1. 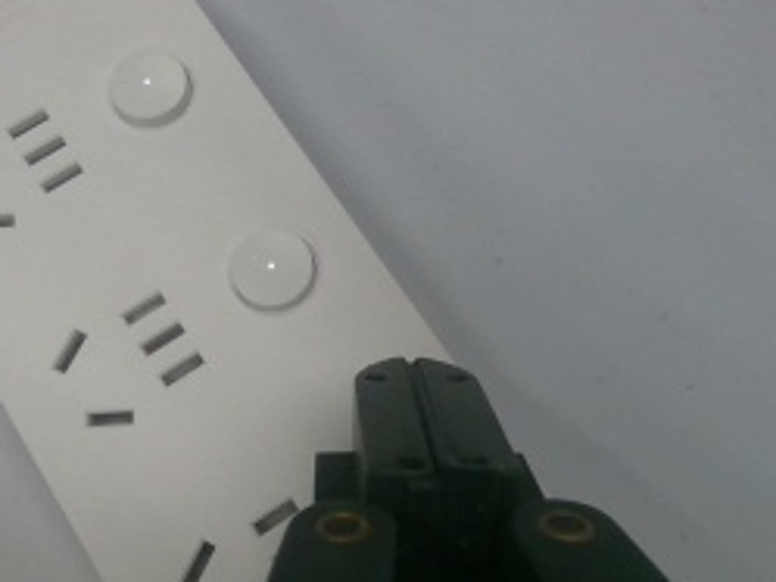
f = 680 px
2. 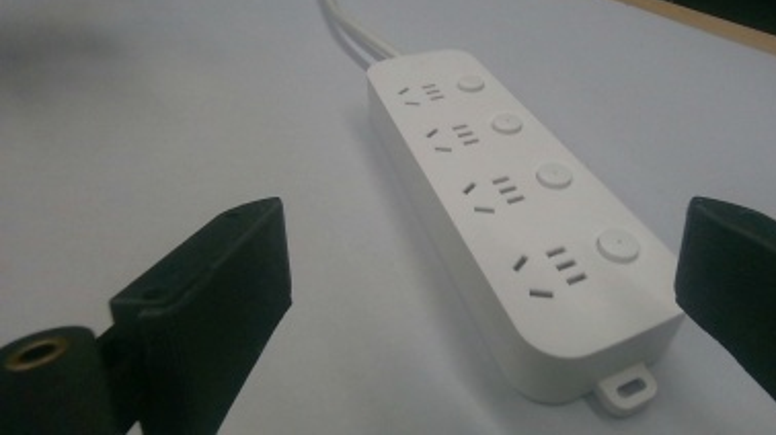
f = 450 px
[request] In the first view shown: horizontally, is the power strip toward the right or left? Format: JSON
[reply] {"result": "left"}
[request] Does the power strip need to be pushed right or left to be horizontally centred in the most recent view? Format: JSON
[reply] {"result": "left"}
